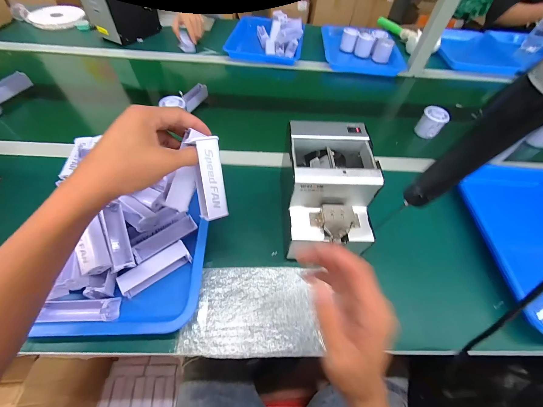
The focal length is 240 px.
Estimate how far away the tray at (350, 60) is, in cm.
89.3
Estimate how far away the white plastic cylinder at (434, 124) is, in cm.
60.0
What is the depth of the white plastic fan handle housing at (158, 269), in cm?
36.0
